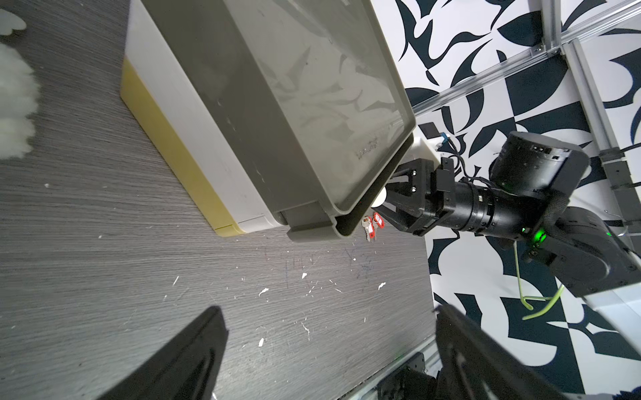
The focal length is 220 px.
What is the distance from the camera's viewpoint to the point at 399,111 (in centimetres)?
26.4

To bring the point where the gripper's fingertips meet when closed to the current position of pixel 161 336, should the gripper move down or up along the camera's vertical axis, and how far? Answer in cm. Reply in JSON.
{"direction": "down", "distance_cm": 9.1}

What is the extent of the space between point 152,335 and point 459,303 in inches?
32.10

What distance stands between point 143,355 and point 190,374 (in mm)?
215

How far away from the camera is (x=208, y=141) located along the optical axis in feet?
0.62

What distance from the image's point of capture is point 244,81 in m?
0.13

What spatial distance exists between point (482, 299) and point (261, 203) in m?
0.79

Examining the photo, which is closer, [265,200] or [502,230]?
[265,200]

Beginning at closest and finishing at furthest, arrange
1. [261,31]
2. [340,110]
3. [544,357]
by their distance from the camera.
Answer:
[261,31] < [340,110] < [544,357]

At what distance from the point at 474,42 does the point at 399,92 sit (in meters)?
0.57

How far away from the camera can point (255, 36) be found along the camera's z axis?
0.443 feet

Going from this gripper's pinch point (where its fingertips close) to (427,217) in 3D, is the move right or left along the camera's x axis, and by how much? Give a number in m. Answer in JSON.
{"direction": "right", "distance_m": 0.114}

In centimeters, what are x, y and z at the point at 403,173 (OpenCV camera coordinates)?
(9.4, -2.2, 27.6)

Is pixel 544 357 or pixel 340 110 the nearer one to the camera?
pixel 340 110

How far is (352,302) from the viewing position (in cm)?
44.6

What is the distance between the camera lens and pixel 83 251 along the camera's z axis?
0.21m

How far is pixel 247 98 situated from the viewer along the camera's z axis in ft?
0.46

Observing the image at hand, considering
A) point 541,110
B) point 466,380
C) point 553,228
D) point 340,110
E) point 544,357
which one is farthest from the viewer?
point 541,110

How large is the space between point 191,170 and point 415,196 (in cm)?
24.4

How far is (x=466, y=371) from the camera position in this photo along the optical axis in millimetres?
79

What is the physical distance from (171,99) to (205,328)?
7.18 inches

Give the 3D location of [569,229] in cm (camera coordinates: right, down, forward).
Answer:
(25.1, 3.6, 23.1)

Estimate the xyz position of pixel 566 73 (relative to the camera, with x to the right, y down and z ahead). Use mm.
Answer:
(660, -308, 614)

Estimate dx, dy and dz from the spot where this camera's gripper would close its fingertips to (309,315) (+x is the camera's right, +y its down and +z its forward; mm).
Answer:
(-29, 139, 273)

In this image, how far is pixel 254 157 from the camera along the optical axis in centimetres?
16.3

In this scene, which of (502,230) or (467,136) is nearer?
(502,230)

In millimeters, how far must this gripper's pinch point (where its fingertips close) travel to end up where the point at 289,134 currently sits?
95
